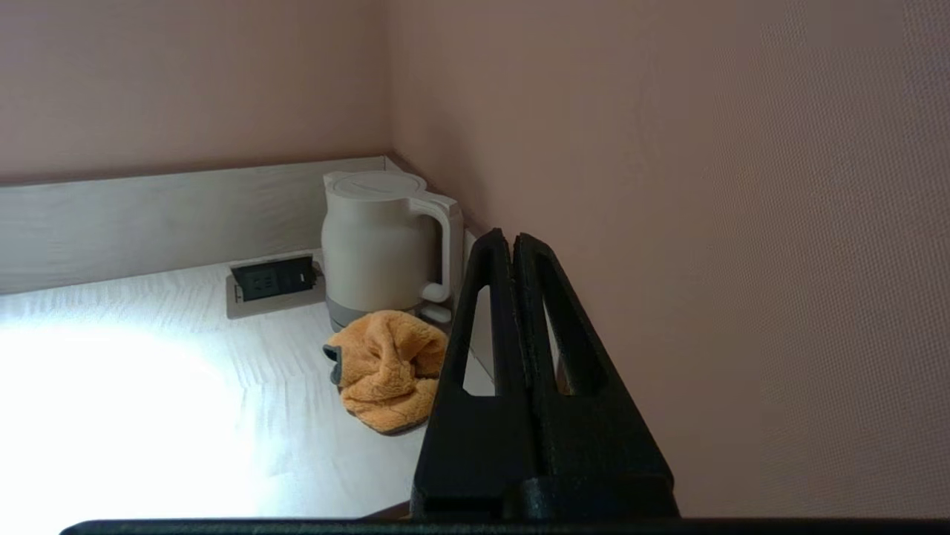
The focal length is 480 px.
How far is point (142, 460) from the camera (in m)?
0.436
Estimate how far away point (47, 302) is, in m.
0.652
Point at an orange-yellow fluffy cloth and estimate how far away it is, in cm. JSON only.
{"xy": [385, 368], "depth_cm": 46.8}
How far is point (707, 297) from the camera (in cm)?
28.7
